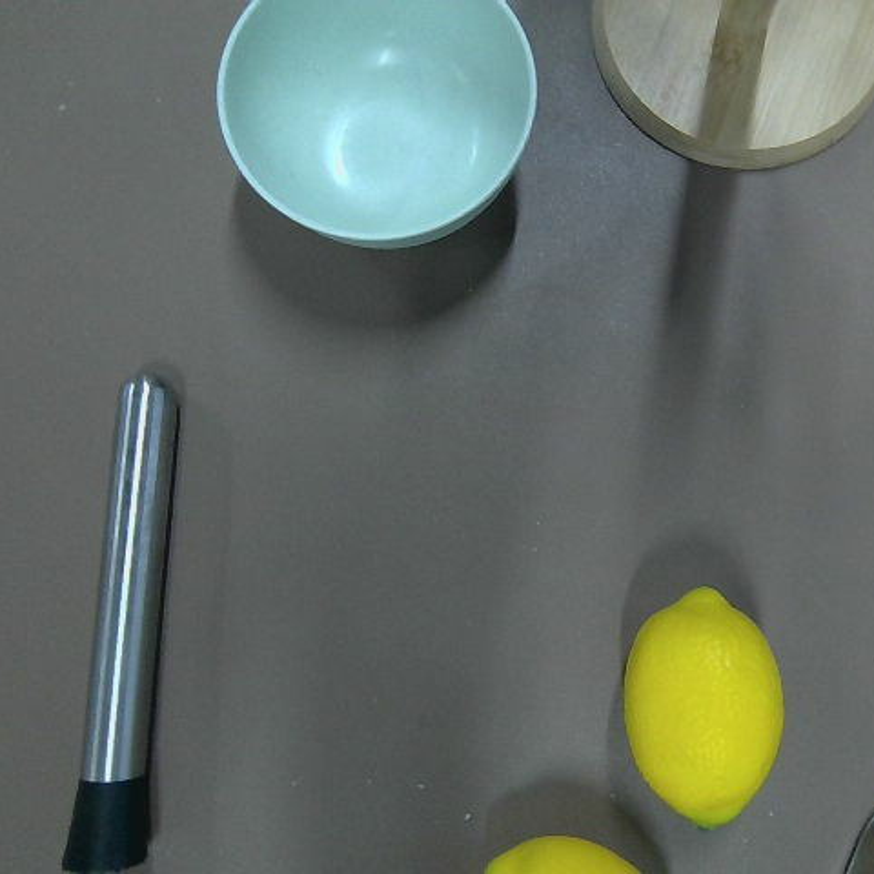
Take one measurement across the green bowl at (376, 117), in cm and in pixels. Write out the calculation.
Actual size ≈ 12.8 cm
Opposite edges: (221, 123), (530, 123)
Apparent size = 530 - 221 = 309 px
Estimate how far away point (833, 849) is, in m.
0.37
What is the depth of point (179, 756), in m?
0.37
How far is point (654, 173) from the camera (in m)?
0.41
